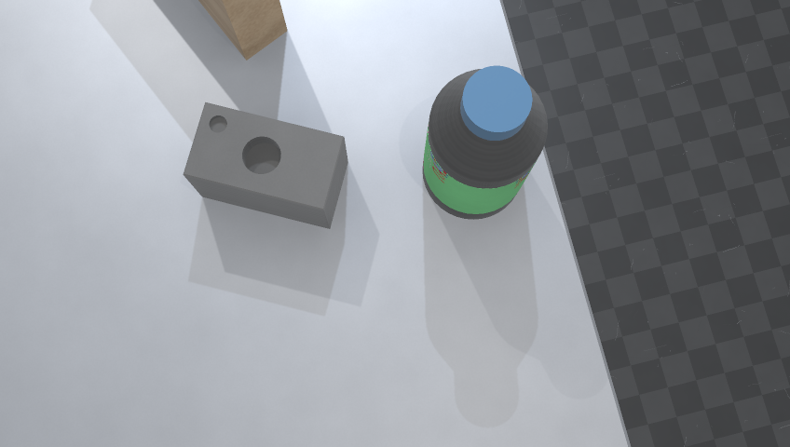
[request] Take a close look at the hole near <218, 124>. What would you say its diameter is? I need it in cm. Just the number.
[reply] 0.9
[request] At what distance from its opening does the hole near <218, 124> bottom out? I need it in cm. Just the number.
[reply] 0.4
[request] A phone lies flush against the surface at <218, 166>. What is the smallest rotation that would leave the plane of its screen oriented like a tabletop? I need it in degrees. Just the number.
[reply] 0
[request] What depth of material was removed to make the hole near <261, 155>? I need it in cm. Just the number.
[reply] 1.2
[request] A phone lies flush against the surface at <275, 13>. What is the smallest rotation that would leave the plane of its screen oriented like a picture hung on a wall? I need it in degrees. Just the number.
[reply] 0
